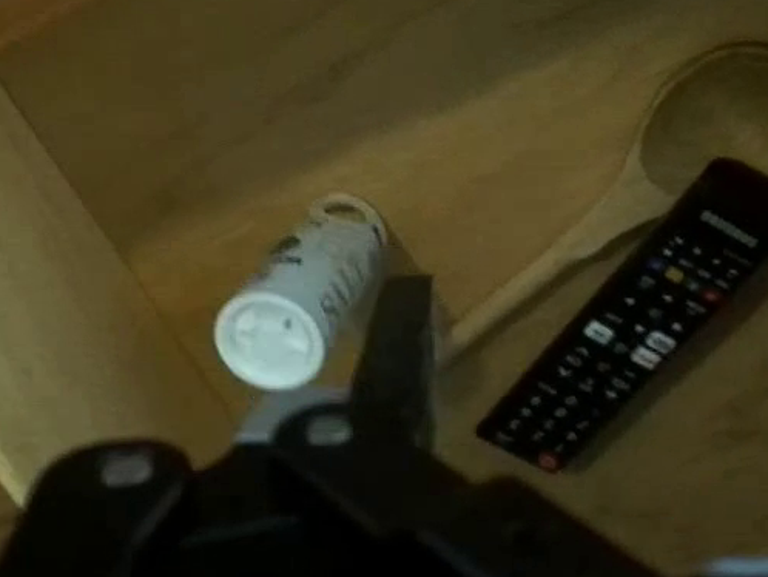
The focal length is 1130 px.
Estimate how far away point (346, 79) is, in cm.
46.7
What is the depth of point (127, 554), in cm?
9.6
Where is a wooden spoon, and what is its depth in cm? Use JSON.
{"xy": [734, 110], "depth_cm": 44.4}
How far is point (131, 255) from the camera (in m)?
0.523
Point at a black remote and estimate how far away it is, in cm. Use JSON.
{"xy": [714, 241], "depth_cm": 44.5}
